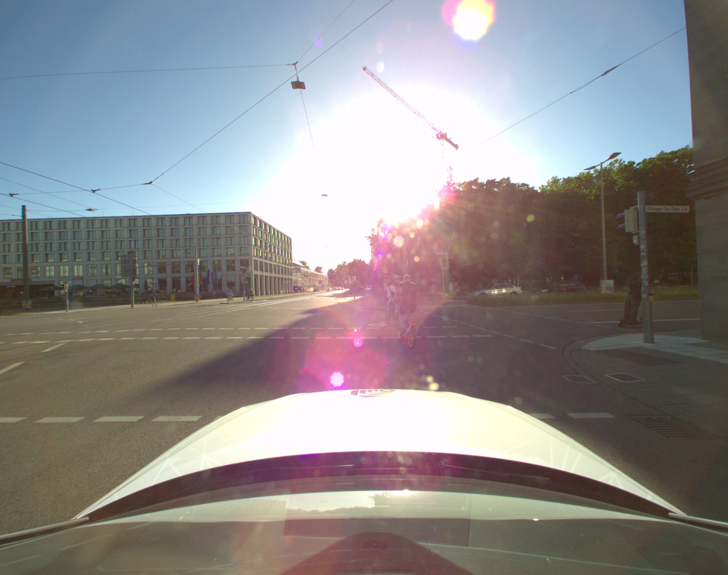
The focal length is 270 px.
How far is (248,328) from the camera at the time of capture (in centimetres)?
1036

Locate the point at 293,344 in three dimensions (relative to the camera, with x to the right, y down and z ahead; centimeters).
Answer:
(-201, 155, 727)

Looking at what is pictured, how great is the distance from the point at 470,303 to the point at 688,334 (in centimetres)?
1146

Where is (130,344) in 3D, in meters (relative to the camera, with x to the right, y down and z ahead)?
(-6.60, 1.61, 7.54)

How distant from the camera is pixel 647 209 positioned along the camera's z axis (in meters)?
6.35

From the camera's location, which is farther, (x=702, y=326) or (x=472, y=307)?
(x=472, y=307)

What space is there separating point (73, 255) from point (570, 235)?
11335cm

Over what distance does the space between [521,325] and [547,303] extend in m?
8.01

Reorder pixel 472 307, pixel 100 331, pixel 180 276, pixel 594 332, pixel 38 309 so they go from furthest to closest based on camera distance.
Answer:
pixel 180 276, pixel 38 309, pixel 472 307, pixel 100 331, pixel 594 332

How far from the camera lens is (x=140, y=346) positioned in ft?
24.3

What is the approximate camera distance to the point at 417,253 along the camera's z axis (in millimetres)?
36588

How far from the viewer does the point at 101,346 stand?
7.26 m

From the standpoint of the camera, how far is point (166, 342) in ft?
25.3

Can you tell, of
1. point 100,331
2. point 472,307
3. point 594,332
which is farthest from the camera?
point 472,307

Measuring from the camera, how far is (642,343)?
618cm

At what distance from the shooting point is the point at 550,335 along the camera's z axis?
311 inches

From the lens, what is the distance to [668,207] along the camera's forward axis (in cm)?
631

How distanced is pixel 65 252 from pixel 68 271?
525 cm

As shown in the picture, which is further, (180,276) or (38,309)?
(180,276)

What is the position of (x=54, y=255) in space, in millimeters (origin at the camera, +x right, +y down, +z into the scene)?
(-86021, -8237, 74396)

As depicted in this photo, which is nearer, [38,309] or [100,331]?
[100,331]

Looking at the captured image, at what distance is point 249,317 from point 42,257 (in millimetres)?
103131

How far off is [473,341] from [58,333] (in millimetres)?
14943
